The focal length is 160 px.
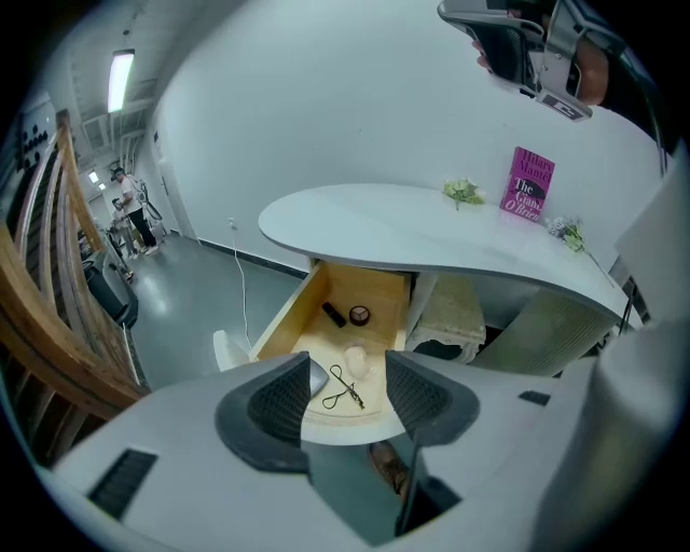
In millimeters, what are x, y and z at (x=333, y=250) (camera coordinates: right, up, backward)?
(-14, 29, -194)

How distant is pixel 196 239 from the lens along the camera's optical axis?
188.2 cm

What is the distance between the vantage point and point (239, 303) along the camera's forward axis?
3.805 feet

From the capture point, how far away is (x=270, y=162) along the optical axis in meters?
0.78

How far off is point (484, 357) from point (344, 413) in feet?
2.40

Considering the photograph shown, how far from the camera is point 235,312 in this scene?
1.10 meters

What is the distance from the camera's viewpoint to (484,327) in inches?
17.79

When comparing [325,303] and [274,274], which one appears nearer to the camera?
[325,303]

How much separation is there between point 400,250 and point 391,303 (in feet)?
0.81

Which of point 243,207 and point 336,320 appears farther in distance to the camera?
point 243,207

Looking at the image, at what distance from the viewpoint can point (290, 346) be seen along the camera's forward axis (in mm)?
311

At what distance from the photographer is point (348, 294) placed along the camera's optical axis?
0.45 meters

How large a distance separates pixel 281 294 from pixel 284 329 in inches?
39.79

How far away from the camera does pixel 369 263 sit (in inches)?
7.04

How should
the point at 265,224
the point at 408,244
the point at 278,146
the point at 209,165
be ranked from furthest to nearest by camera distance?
the point at 209,165
the point at 278,146
the point at 265,224
the point at 408,244

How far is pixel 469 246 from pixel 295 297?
31.7 centimetres

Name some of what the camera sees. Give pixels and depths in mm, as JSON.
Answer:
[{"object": "open pale wooden drawer", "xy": [281, 323], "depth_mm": 274}, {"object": "white oval bench", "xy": [431, 232], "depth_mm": 238}]

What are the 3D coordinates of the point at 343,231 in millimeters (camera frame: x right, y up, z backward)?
(-3, 65, -237)
